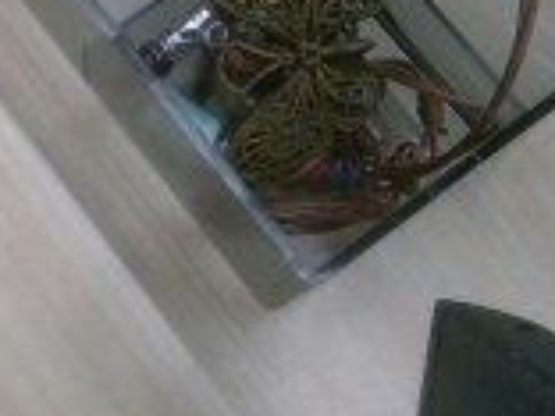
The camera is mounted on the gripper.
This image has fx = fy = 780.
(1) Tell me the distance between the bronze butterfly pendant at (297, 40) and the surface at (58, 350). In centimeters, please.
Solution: 7.9
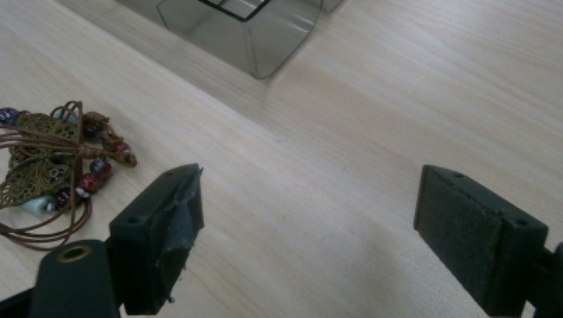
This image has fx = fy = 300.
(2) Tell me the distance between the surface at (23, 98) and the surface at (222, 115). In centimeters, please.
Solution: 11.1
